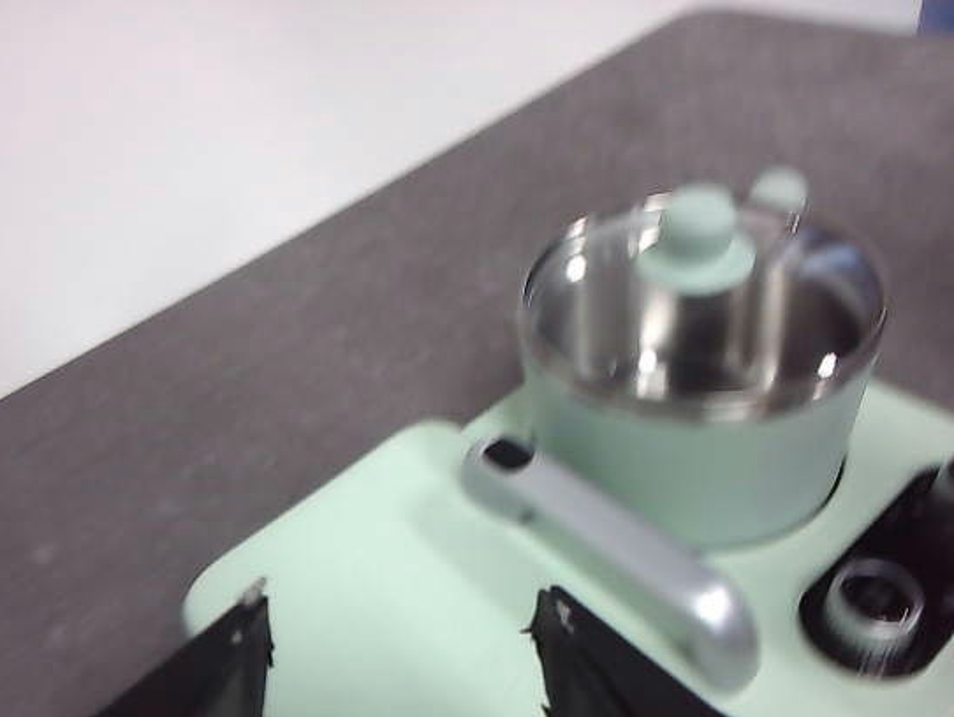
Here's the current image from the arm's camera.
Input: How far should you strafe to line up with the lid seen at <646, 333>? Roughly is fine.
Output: Right by 5 in.
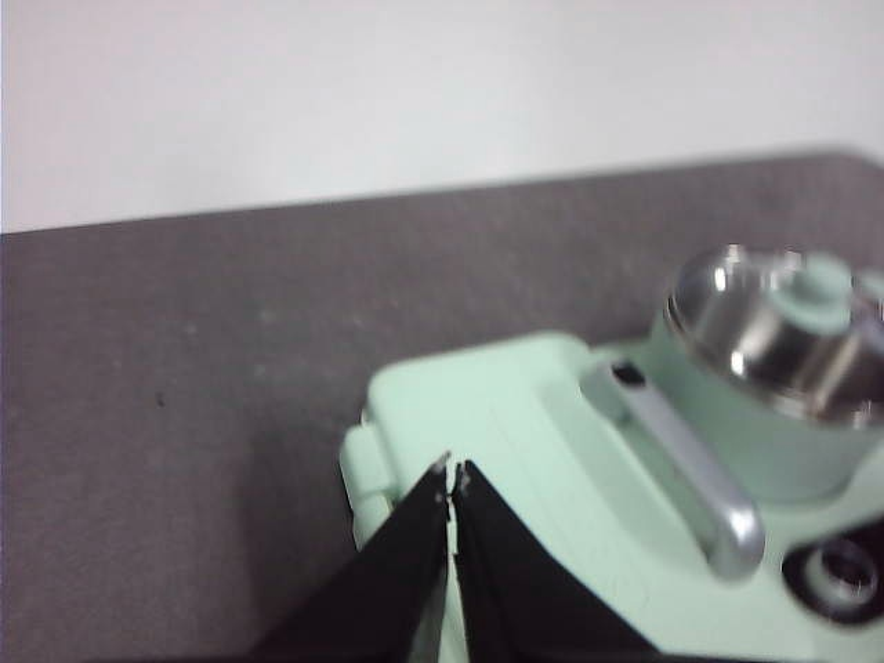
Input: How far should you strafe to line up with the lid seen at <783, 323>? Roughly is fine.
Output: Right by 8 in.
